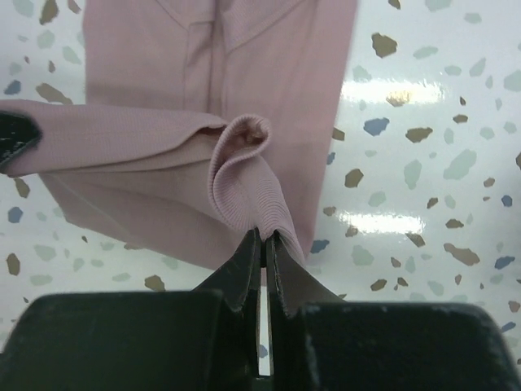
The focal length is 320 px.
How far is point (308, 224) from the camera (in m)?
0.252
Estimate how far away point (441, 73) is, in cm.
22.9
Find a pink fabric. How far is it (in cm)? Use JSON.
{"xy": [164, 166], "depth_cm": 18.7}
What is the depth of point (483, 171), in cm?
24.0
